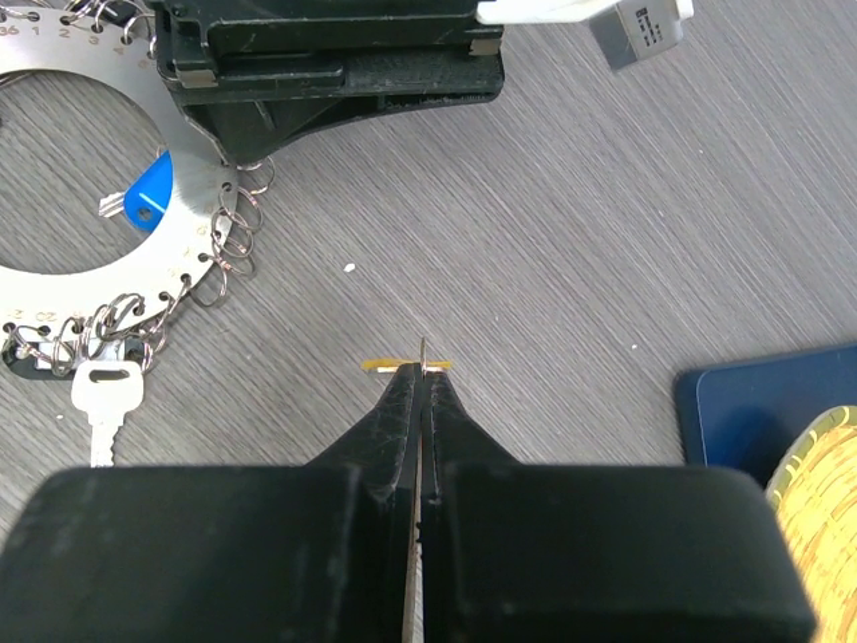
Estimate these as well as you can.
Which way in the image, up or down, should the robot move the blue tag to put it at the blue tray @ (745, 411)? Answer: Down.
Relative to where the bare key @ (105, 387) is, is the blue tray @ (745, 411) farther from the lens or closer to it? Answer: Farther.
To head to the bare key, should the blue tag move down or up in the image? Answer: Down.
Tell me whether the blue tray @ (745, 411) is left or right of the blue tag in the image. Answer: Right.
Given that the blue tray @ (745, 411) won't move, must the bare key go left or right to reach it? Answer: Right.
